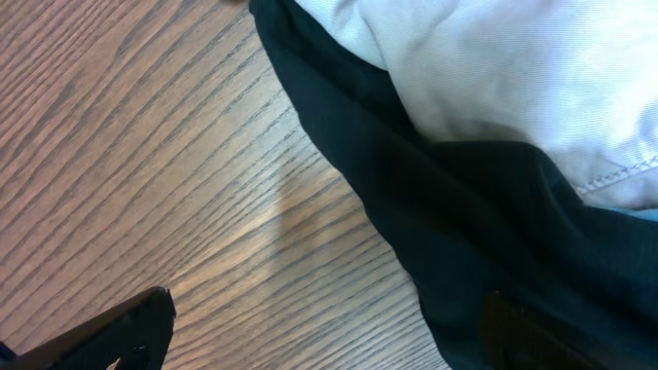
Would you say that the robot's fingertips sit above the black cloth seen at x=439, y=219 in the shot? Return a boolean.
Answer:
False.
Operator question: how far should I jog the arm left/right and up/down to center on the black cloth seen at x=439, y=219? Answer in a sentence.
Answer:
The offset is 0.042 meters to the right and 0.008 meters up.
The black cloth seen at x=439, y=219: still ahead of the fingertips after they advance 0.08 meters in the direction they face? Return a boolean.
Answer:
False
